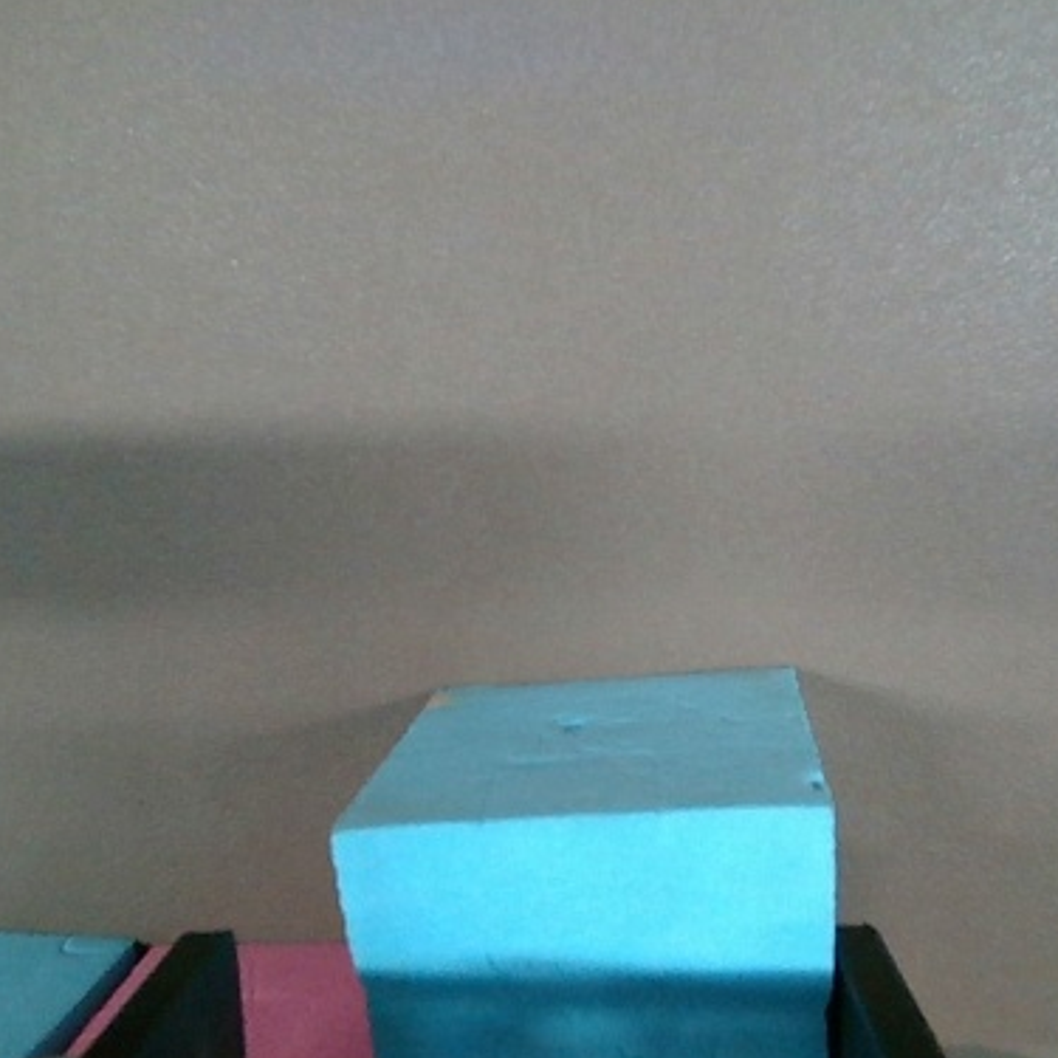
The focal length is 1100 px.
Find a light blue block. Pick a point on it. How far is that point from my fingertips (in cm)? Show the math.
Where the fingertips would meet: pixel (532, 955), depth ≈ 16.4 cm
Light blue block: pixel (588, 870), depth ≈ 13.2 cm
Ahead = object depth - fingertip depth = 13.2 - 16.4 = -3.2 cm
Right of the fingertips ≈ 0.9 cm
Down from the fingertips ≈ -2.2 cm
Total distance = sqrt(ahead^2 + right^2 + down^2) = sqrt((-3.2)^2 + 0.9^2 + (-2.2)^2) = 4.0 cm
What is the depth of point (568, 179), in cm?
17.3
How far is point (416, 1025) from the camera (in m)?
0.138
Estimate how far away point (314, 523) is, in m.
0.188
